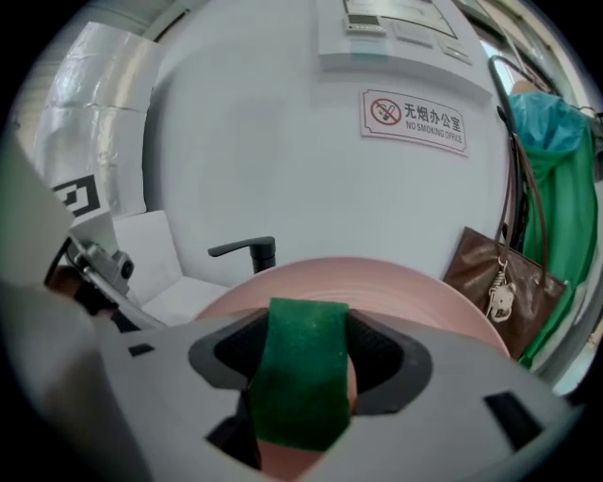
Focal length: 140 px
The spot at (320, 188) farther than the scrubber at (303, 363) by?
0.199 meters
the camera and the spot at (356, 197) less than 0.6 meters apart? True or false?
true
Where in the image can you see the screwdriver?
not in view
